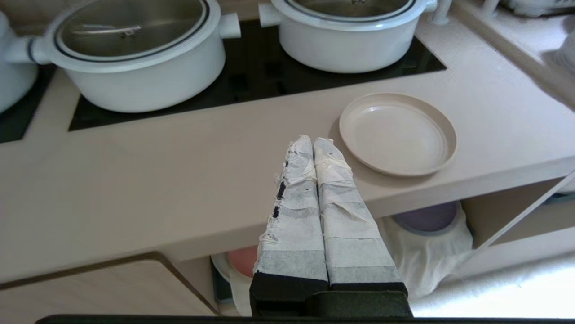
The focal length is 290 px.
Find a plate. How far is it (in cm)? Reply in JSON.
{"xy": [397, 133], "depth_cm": 53.5}
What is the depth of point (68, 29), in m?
0.56
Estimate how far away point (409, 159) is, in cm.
49.7
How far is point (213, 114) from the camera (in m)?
0.57
